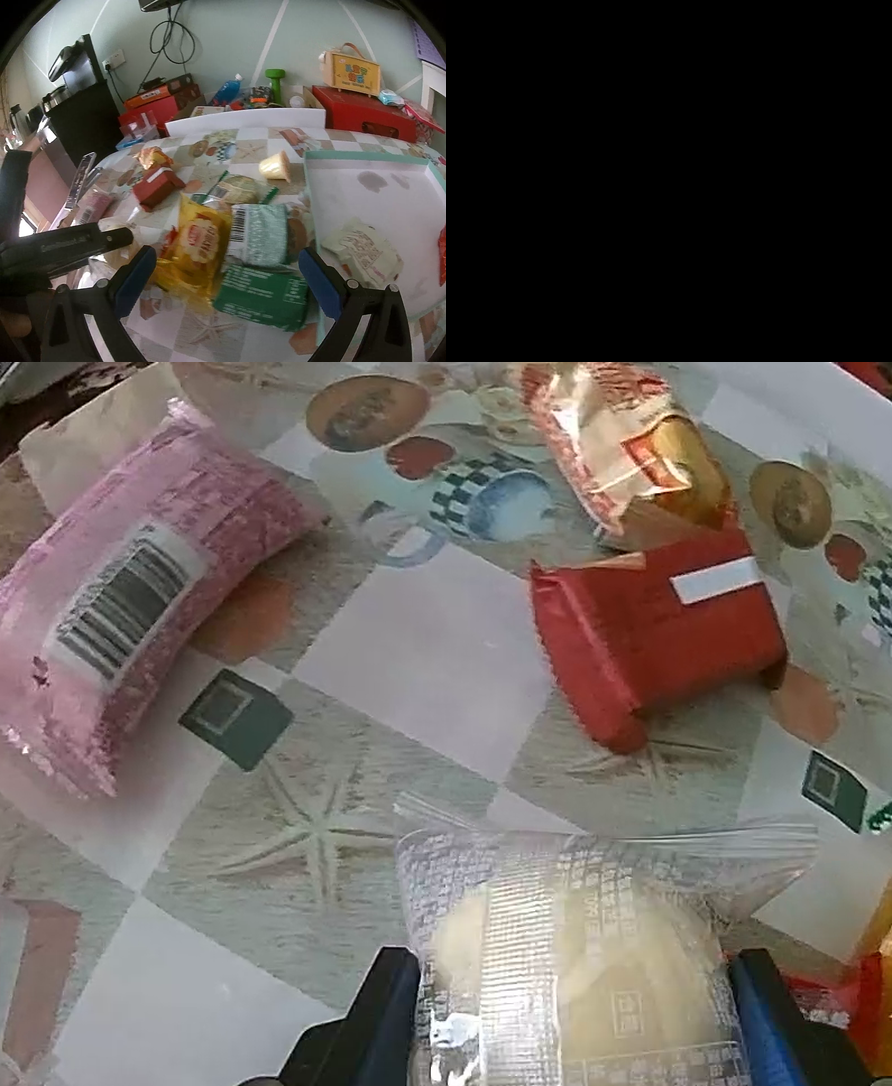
Q: Determine whether the bun packet at 572,1028 is positioned farther from the camera than the biscuit packet at 134,602. Return a boolean.
A: false
Q: The wafer packet at 651,630 or point 447,1046: which one is nearer the camera?
A: point 447,1046
Q: depth of the table at 348,736
Use inches.
A: 7 inches
Q: Point 705,552 — depth (inches)?
A: 7 inches
